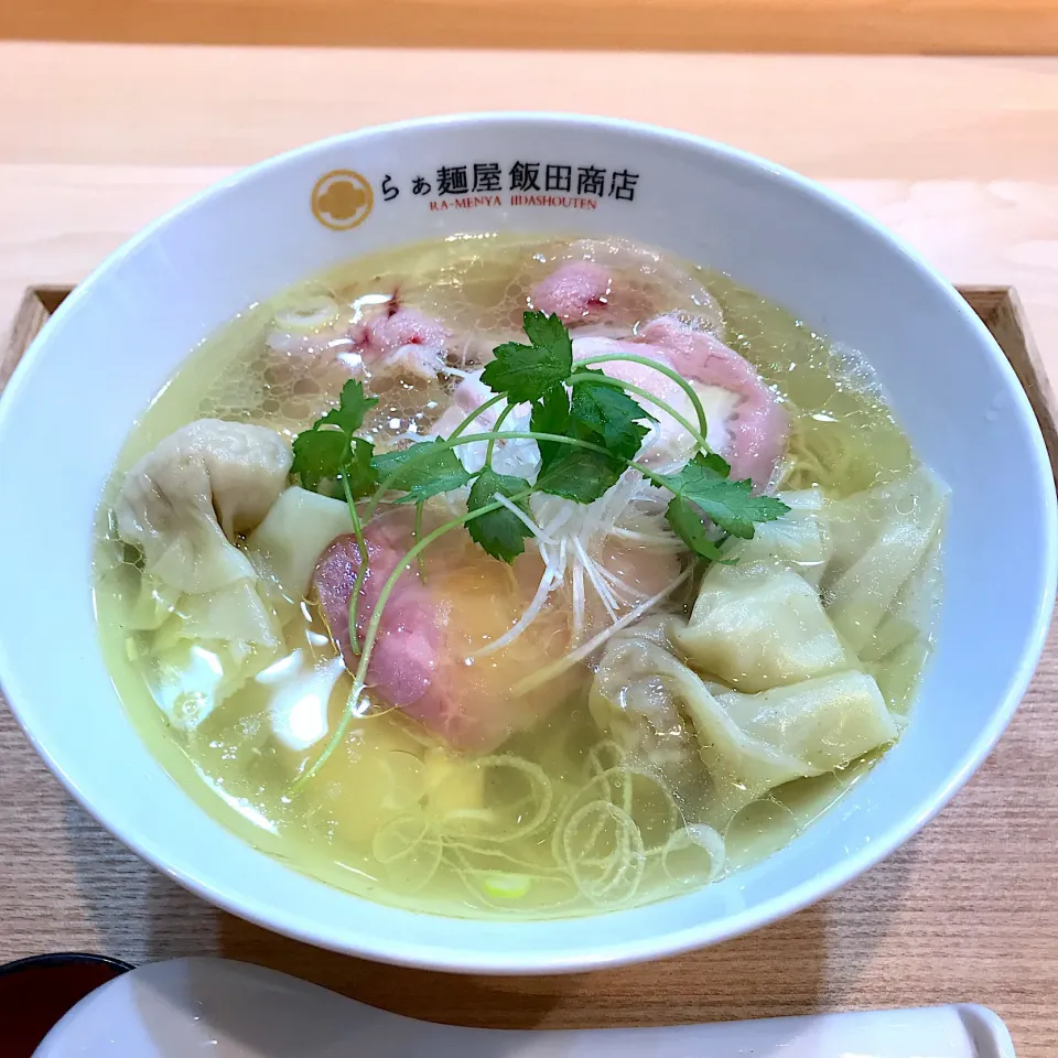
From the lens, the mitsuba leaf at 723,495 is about two hundred fifty-four millimetres away.
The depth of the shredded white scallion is two hundred sixty-five millimetres.
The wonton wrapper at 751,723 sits two hundred forty-eight millimetres from the camera.
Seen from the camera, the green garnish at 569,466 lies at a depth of two hundred fifty-five millimetres.
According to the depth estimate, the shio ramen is two hundred sixty-nine millimetres from the camera.
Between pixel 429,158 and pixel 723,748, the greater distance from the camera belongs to pixel 429,158.
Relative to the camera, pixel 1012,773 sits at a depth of two hundred sixty-six millimetres.
